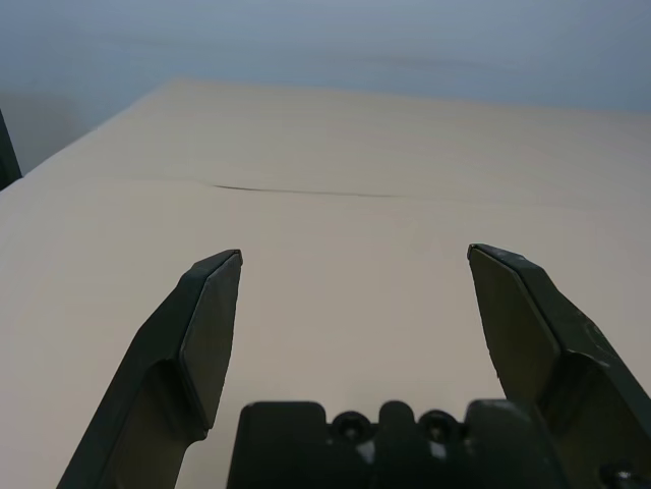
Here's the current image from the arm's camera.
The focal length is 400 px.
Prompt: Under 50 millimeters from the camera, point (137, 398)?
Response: Nope

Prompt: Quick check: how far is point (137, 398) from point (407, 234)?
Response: 293 millimeters

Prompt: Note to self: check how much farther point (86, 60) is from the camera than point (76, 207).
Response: 495 millimeters

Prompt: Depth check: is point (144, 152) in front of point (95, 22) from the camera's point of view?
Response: Yep

